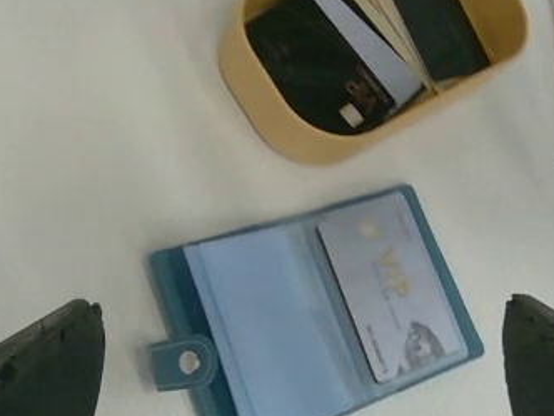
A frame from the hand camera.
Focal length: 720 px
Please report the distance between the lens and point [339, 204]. approx. 391mm
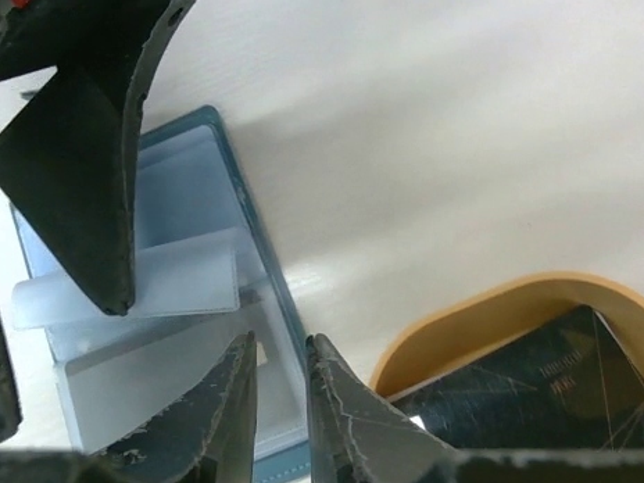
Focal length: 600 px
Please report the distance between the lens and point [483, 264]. approx. 239mm
